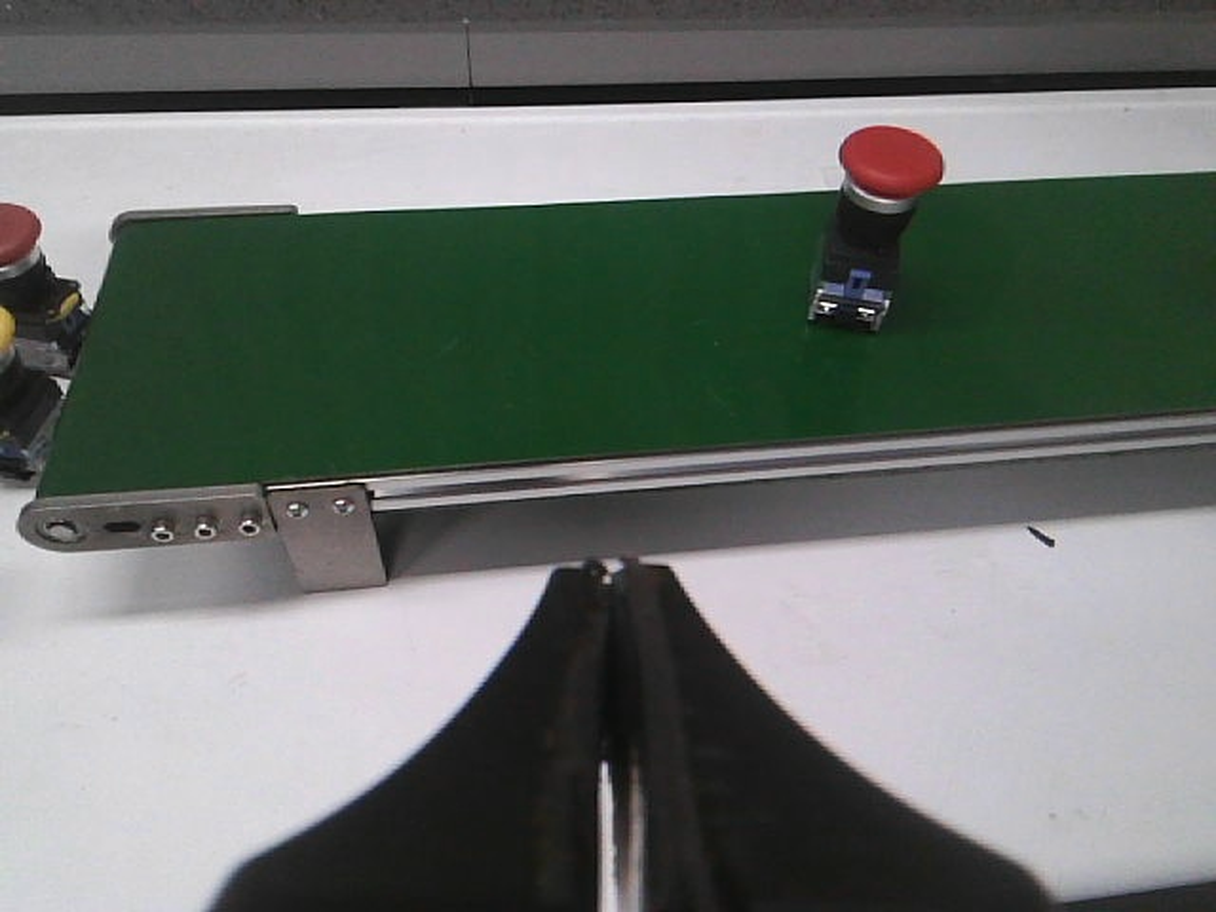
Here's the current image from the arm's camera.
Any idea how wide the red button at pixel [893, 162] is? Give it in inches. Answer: The breadth of the red button at pixel [893, 162] is about 1.4 inches.
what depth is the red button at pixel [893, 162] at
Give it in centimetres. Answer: Seen from the camera, the red button at pixel [893, 162] lies at a depth of 34.7 centimetres.
